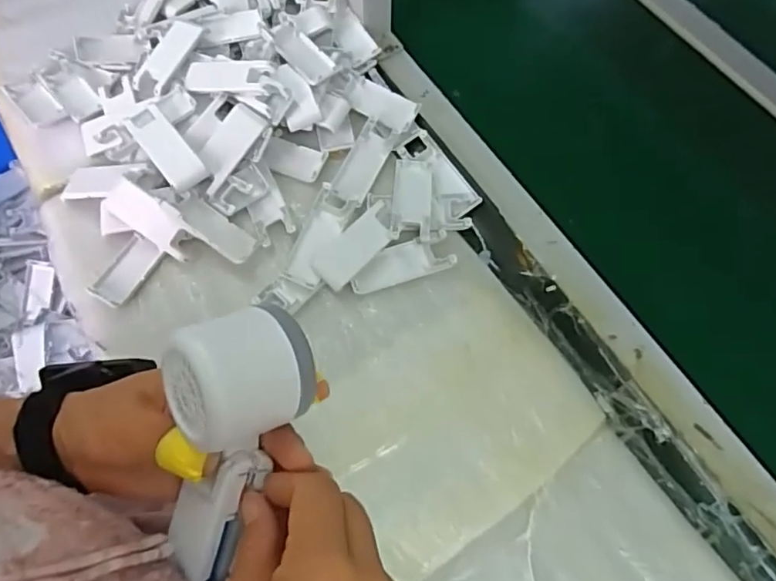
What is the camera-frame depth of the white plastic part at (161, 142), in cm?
57.8
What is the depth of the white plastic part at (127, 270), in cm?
56.2
